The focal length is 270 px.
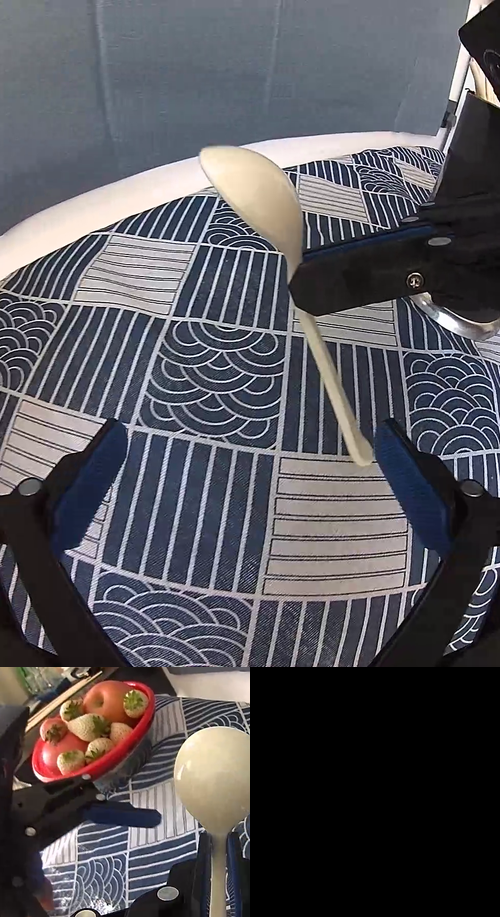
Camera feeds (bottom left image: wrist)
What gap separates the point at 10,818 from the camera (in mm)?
181

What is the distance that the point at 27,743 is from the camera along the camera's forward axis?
505 mm

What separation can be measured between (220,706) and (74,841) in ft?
0.810

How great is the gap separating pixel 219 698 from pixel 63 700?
0.332 meters

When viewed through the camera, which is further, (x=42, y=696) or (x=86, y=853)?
(x=42, y=696)

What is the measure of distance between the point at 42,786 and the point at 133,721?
14.2cm

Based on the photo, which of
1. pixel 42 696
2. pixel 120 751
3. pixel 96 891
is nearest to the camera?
pixel 96 891

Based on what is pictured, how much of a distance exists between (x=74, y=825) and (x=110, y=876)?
84 mm

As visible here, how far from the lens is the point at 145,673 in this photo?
492 mm

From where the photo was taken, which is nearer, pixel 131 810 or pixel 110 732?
pixel 131 810

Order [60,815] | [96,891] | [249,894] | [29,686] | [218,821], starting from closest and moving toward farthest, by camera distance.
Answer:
[249,894], [218,821], [60,815], [96,891], [29,686]

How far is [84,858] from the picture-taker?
295 mm

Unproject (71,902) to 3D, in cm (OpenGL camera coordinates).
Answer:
(-6.3, -11.4, -26.4)

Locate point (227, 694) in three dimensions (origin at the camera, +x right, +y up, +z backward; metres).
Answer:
(0.140, 0.139, -0.339)

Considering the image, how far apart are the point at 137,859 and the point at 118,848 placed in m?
0.032

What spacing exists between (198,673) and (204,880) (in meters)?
0.433

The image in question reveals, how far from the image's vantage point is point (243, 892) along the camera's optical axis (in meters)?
0.074

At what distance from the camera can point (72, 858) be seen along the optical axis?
1.000 feet

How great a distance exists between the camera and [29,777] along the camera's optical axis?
1.471 ft

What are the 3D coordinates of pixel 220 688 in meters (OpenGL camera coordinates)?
(0.137, 0.157, -0.361)

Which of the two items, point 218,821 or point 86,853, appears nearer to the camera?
point 218,821

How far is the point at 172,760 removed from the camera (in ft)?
1.011

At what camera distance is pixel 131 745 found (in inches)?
10.96
